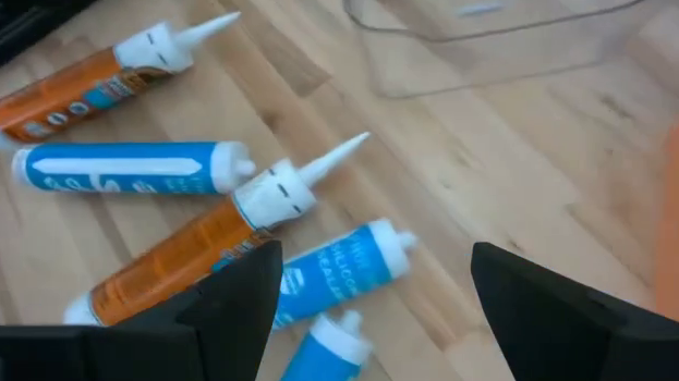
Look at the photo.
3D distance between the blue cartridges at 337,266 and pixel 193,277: 4.7 inches.
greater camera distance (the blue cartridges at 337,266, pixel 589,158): Pixel 589,158.
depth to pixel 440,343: 11.0 inches.
